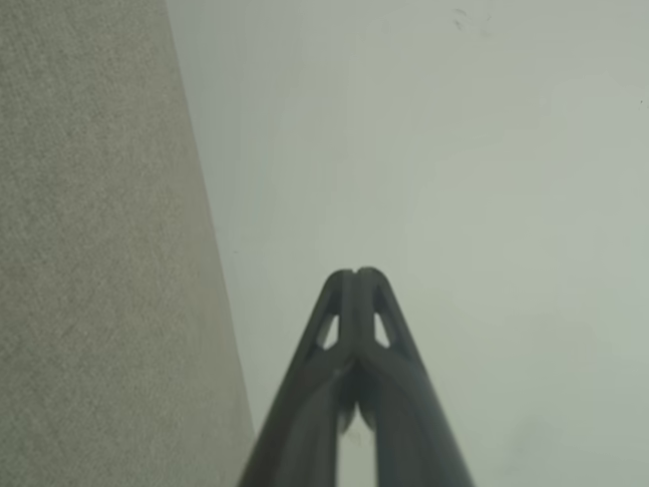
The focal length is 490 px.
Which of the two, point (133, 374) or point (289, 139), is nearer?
point (133, 374)

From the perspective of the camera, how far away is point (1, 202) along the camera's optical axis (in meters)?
0.191

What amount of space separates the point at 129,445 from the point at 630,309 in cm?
71.8

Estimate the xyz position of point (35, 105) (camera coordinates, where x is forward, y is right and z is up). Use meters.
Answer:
(0.208, -0.118, 0.057)

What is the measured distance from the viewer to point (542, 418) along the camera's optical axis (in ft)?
2.807

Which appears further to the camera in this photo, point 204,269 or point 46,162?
point 204,269

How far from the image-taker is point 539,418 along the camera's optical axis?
0.856 m

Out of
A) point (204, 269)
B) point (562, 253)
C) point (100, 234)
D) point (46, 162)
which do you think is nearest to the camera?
point (46, 162)

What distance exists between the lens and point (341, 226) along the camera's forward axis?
26.35 inches

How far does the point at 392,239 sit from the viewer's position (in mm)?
673

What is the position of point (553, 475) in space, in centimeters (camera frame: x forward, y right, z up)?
(92.6, 45.8, -46.7)

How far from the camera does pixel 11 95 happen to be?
196mm

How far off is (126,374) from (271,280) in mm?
454

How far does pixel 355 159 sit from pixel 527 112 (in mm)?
216

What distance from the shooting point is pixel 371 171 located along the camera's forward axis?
620mm

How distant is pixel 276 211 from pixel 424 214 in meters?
0.199

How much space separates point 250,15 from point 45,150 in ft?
1.249

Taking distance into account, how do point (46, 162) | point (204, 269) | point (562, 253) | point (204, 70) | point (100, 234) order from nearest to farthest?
point (46, 162) → point (100, 234) → point (204, 269) → point (204, 70) → point (562, 253)

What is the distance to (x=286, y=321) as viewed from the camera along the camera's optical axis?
0.774 metres

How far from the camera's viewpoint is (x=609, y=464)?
907 mm

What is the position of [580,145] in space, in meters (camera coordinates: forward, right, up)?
(0.577, 0.317, 0.123)

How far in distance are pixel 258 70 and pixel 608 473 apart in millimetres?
991

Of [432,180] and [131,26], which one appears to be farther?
[432,180]
